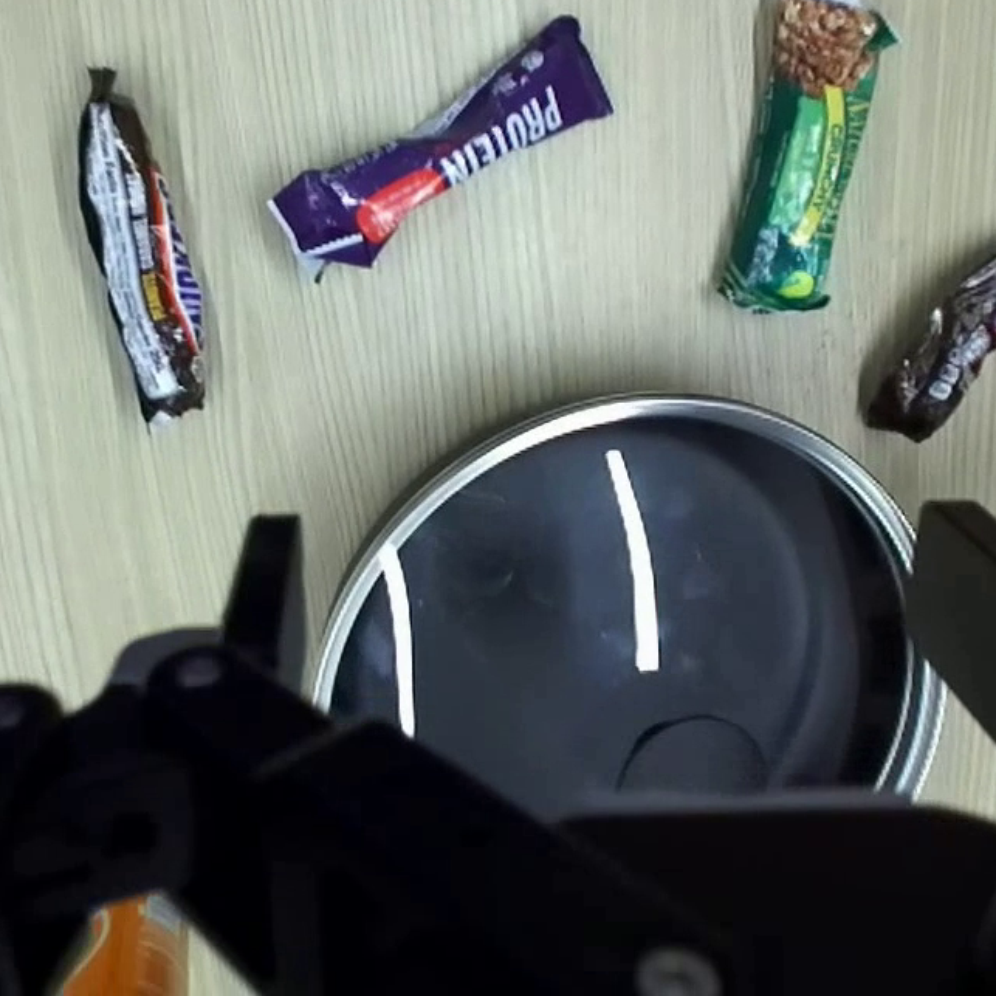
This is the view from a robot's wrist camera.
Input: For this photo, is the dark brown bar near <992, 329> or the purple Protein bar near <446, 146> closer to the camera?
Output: The purple Protein bar is nearer the lens.
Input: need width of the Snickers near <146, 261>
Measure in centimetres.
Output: Probably around 3.5 centimetres.
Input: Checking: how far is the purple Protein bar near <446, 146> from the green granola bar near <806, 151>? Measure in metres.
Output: Straight line: 0.154 metres.
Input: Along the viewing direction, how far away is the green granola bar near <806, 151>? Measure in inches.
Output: Maybe 18.5 inches.
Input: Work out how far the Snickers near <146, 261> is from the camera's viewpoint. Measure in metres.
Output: Maybe 0.440 metres.
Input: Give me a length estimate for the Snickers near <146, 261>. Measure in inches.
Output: Best guess, 4.9 inches.
